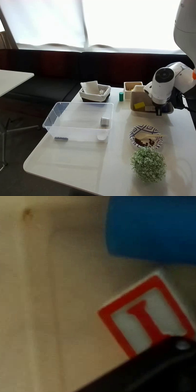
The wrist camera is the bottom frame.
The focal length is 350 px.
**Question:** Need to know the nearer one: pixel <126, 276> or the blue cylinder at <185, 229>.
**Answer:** blue cylinder at <185, 229>

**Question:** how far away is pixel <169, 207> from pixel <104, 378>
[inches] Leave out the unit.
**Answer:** 3

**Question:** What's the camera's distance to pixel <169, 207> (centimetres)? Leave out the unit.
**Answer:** 14

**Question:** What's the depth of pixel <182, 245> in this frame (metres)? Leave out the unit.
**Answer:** 0.14

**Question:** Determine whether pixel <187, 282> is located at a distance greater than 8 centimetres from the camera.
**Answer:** yes

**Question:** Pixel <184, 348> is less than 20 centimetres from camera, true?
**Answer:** yes

